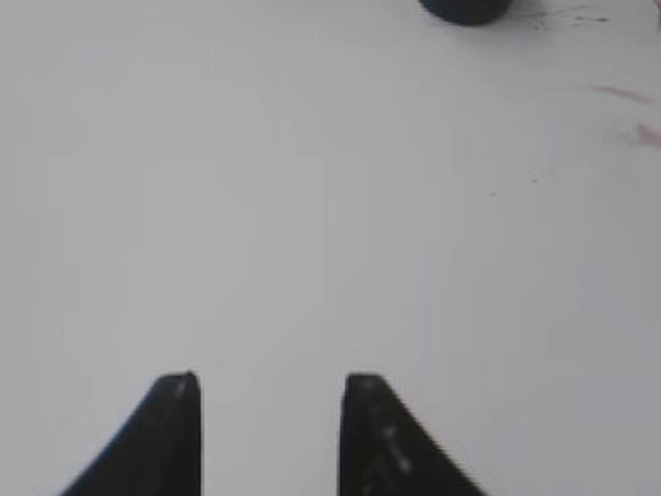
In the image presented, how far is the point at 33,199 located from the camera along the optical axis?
1.230 ft

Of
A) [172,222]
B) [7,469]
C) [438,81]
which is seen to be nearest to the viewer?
[7,469]

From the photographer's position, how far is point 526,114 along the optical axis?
455 mm

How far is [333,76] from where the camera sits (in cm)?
45.4

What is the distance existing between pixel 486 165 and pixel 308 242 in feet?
0.349

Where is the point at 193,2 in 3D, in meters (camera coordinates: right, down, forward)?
(-0.079, -0.142, 0.478)

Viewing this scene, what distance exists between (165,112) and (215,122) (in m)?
0.026

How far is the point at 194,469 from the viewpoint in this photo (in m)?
0.109

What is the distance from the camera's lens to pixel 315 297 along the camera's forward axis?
1.195 feet

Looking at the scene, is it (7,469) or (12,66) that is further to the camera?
(12,66)

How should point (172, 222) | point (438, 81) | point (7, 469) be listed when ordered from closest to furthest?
point (7, 469) → point (172, 222) → point (438, 81)

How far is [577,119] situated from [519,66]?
0.047 meters

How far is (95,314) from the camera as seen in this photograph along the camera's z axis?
0.343 metres

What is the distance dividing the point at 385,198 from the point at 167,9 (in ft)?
0.579

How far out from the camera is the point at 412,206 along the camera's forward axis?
0.404 meters

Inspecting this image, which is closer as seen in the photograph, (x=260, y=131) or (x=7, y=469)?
(x=7, y=469)

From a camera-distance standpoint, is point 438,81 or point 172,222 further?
point 438,81

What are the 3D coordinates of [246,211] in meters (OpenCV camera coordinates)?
(-0.039, -0.017, 0.388)

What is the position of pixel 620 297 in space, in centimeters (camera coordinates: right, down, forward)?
(12.7, 2.2, 38.7)

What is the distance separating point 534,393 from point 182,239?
0.530ft

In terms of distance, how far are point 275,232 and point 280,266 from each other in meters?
0.019

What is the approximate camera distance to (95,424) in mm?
315

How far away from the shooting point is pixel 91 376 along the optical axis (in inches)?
12.86
